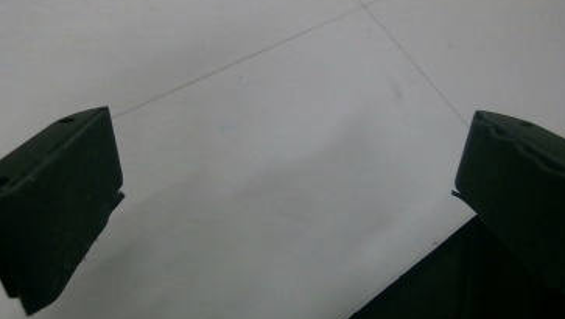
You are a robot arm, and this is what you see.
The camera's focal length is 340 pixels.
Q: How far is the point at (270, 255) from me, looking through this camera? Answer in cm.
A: 12.0
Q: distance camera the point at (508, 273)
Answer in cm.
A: 12.1
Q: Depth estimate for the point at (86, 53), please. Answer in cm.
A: 13.5
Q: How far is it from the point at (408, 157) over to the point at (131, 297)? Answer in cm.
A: 11.8
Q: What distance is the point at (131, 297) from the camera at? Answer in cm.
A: 10.7
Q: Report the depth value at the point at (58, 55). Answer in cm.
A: 13.2
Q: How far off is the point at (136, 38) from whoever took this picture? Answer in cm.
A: 14.2
